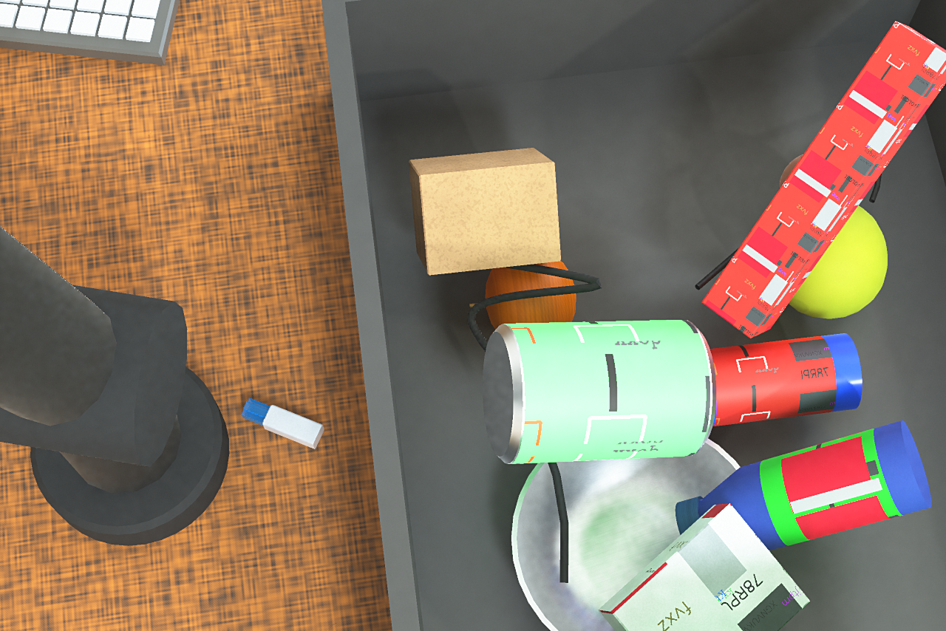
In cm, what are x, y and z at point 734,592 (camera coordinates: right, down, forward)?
(13.9, 14.7, 79.7)

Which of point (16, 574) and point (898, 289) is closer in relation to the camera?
point (16, 574)

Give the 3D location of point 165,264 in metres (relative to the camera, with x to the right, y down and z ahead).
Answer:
(-0.198, -0.033, 0.964)

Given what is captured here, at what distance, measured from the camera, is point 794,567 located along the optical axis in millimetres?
885

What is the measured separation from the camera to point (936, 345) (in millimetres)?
937

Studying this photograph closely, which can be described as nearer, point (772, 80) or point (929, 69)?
point (929, 69)

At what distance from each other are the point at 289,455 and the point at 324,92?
10.04 inches

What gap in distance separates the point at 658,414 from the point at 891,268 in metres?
0.263

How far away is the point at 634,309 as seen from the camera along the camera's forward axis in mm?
947

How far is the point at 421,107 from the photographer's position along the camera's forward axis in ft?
3.292

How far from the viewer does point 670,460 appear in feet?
2.926

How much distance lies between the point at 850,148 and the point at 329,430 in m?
0.352

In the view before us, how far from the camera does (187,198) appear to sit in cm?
98.2

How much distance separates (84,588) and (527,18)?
440 mm

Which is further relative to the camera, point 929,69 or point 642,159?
point 642,159

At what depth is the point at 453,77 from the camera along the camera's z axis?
3.257ft

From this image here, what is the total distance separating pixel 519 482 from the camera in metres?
0.905

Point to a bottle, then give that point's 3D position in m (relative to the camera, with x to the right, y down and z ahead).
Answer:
[822, 488], at (0.186, 0.092, 0.798)
